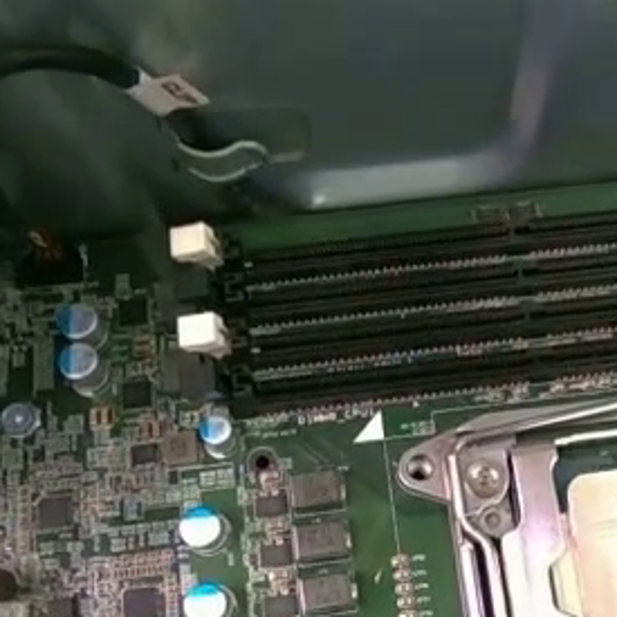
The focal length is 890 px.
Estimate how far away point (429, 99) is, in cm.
17.8
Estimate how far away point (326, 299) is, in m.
0.192
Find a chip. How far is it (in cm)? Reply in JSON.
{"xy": [317, 539], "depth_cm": 17.4}
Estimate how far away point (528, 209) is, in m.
0.203
